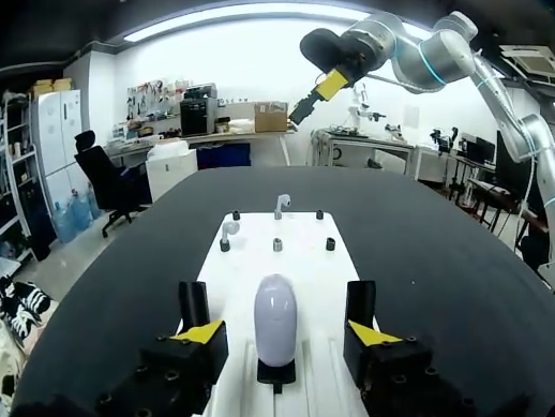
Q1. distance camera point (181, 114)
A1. Looks like 7.8 ft.

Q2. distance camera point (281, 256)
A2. Looks like 0.8 ft.

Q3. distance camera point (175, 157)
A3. Looks like 6.4 ft.

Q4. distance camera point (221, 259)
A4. Looks like 0.8 ft.

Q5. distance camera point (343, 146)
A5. Looks like 9.7 ft.

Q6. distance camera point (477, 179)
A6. Looks like 7.4 ft.

